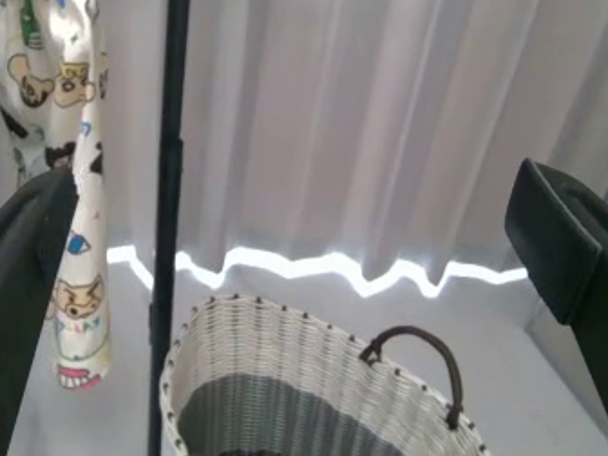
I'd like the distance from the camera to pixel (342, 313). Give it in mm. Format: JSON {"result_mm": 1569}
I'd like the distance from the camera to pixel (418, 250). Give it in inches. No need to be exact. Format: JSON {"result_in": 72}
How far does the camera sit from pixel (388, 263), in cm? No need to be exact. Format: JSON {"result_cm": 177}
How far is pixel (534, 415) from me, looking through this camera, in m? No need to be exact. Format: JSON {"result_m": 1.42}
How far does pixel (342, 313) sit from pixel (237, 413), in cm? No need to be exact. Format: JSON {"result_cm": 65}
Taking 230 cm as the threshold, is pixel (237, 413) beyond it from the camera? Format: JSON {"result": false}
